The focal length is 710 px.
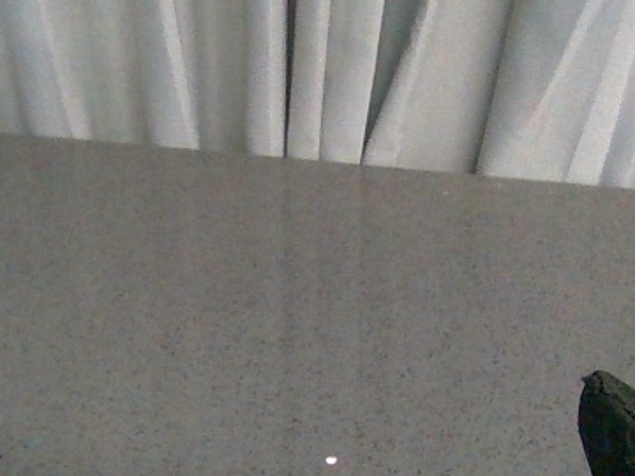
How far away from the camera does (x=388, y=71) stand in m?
0.614

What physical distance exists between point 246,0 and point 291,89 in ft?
0.287

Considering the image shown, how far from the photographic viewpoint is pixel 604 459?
0.322 ft

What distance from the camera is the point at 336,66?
2.012 feet

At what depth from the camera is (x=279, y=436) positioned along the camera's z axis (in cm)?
38.9

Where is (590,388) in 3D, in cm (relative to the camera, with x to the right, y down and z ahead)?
(3.8, 2.1, 10.3)

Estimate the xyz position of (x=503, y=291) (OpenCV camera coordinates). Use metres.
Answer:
(0.130, 0.038, 0.517)

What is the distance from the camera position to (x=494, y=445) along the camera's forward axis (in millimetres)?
394

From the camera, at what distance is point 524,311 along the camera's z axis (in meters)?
0.500

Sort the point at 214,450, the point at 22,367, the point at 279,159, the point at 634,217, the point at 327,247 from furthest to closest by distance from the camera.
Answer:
the point at 279,159 → the point at 634,217 → the point at 327,247 → the point at 22,367 → the point at 214,450

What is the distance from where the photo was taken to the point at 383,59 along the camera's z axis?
607 mm

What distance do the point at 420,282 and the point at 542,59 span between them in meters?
0.207

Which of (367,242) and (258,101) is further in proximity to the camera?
(258,101)

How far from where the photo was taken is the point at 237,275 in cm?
52.0

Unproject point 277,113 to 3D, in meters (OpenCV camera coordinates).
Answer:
(-0.038, -0.116, 0.657)

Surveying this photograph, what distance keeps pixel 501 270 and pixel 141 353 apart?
0.271 metres

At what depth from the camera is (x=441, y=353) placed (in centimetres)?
45.8

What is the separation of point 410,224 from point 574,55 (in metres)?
0.179

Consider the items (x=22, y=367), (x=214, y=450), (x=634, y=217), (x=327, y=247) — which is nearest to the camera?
(x=214, y=450)

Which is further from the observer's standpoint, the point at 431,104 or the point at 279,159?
the point at 279,159

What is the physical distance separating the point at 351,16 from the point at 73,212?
0.287m

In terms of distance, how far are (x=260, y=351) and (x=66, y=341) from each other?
0.128 m

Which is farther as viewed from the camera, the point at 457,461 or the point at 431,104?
the point at 431,104
